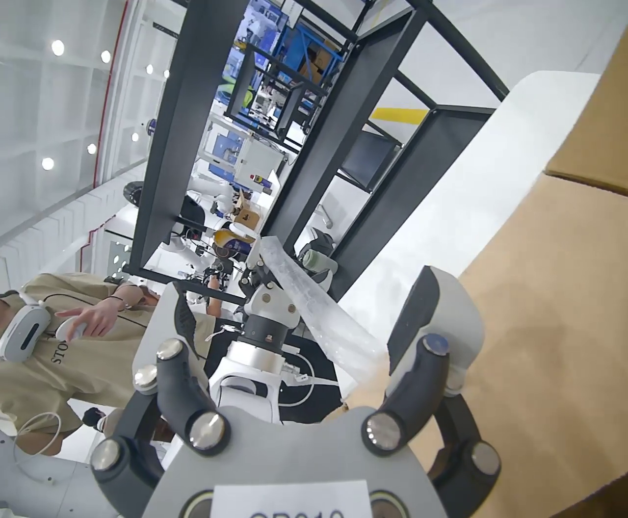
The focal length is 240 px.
- distance from camera to the surface at (456, 460)?
- Somewhere near 67 millimeters.
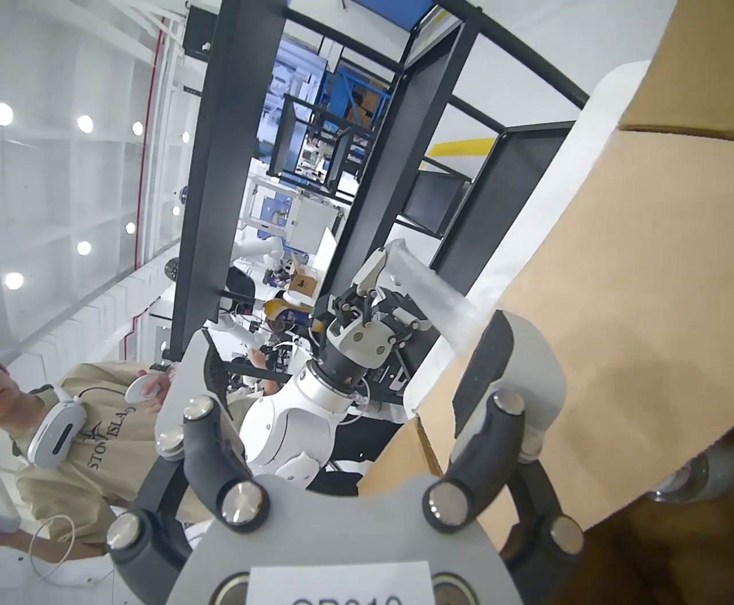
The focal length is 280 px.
- distance from camera to the open cardboard box at (602, 258)?
- Somewhere near 132 millimeters.
